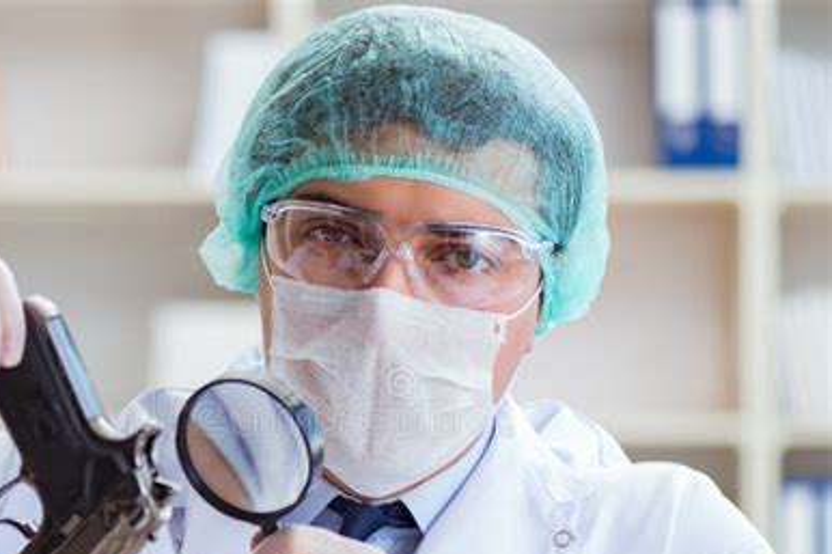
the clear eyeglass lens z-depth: 5.0 feet
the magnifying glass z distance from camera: 4.3 feet
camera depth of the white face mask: 5.0 feet
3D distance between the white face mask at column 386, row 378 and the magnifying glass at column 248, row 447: 0.8 feet
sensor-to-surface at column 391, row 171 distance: 5.0 feet
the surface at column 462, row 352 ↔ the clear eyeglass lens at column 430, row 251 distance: 0.2 feet
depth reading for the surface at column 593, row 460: 5.5 feet
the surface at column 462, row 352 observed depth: 5.0 feet
